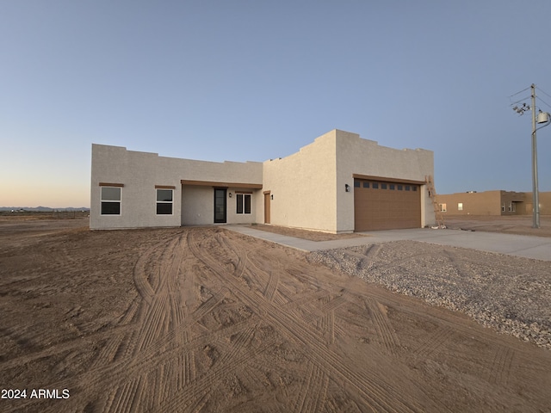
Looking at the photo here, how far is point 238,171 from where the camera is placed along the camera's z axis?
17031mm

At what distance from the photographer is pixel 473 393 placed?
171 centimetres

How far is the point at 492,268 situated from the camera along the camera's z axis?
195 inches

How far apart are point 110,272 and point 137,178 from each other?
419 inches

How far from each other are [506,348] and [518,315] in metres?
1.04

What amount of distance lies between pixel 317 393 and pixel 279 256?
188 inches

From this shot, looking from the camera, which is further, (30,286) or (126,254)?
(126,254)

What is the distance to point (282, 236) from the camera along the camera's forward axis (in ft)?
33.8

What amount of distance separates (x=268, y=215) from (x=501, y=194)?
37747 millimetres

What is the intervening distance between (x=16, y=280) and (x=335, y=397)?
6.36 m

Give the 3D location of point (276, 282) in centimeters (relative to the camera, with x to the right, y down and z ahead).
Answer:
(3, 151, 438)

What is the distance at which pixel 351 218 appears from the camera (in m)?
11.3

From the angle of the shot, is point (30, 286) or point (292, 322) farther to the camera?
point (30, 286)

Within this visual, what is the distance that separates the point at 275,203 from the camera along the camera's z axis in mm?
16016

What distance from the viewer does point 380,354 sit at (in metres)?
2.20

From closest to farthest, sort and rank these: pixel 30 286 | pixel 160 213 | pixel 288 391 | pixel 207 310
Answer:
pixel 288 391 < pixel 207 310 < pixel 30 286 < pixel 160 213

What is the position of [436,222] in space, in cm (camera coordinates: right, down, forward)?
(1051, 104, 1435)

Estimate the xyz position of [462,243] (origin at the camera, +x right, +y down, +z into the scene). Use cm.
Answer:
(668, 134, 786)

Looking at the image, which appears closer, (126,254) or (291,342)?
(291,342)

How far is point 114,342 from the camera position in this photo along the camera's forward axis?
94.0 inches

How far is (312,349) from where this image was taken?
2.29 meters

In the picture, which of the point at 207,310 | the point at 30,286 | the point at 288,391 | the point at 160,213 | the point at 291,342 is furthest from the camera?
the point at 160,213

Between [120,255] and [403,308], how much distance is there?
7382 mm
